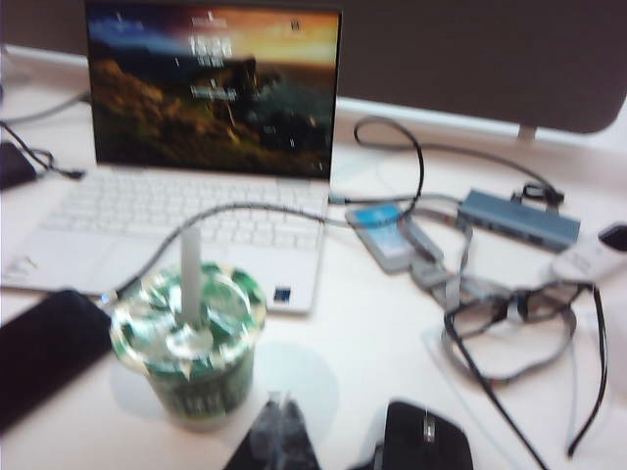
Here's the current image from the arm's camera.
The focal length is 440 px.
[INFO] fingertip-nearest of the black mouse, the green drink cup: green drink cup
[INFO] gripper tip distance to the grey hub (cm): 44.0
